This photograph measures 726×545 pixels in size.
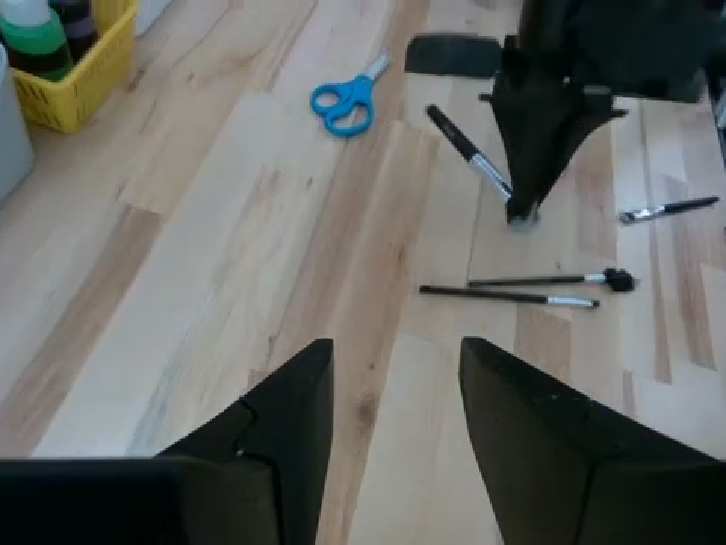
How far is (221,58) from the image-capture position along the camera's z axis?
0.43 meters

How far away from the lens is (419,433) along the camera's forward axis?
0.31 meters

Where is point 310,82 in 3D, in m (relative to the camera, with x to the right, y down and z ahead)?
(-0.047, -0.171, 0.442)

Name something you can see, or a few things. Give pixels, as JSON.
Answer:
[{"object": "thin dark-handled brush", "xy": [466, 152]}]

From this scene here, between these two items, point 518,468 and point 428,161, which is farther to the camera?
point 428,161

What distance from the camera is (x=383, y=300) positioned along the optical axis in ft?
1.15

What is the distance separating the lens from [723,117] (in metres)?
0.57

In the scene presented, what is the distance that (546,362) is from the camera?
358 mm

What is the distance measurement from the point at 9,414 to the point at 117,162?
182mm

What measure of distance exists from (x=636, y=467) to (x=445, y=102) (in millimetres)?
461

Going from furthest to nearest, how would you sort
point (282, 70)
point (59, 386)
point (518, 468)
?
point (282, 70) > point (59, 386) > point (518, 468)

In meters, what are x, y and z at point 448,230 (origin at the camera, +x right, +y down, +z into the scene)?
(0.069, -0.034, 0.397)

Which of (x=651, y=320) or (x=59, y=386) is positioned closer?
(x=59, y=386)

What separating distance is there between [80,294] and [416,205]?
251 millimetres

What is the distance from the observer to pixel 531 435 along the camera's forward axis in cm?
7.3

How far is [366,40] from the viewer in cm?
49.2

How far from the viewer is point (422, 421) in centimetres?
31.4

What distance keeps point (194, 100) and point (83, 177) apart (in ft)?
0.36
